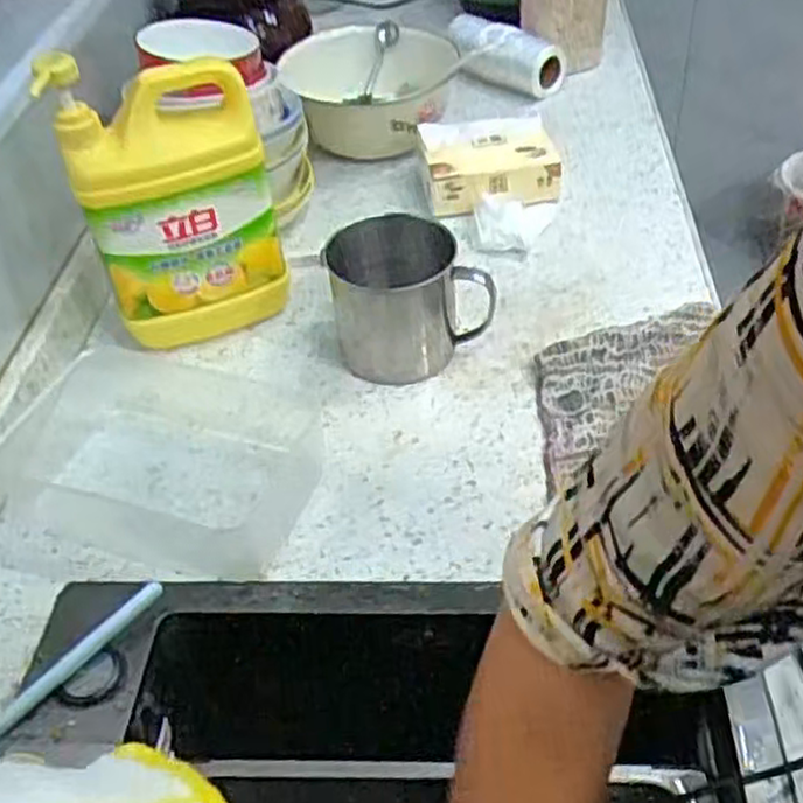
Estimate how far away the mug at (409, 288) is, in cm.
74.5
